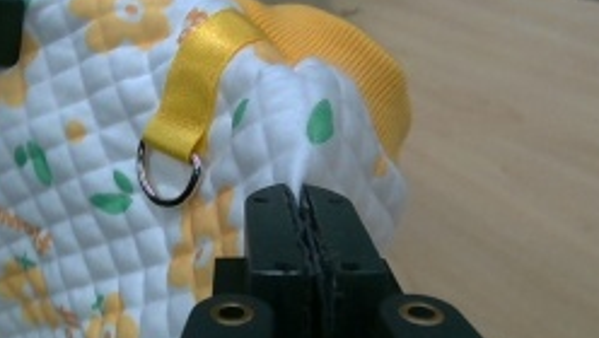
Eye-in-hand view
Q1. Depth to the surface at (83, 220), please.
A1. 0.161 m

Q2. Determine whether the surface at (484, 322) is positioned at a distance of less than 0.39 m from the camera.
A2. Yes

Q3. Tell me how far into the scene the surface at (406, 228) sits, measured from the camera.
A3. 0.293 m

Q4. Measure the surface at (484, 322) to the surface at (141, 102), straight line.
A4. 0.188 m

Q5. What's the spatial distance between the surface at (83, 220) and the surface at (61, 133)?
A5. 0.028 m

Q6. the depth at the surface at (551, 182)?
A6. 0.315 m

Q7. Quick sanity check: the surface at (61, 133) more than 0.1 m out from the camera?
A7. Yes

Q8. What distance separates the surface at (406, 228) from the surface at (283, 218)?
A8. 0.211 m

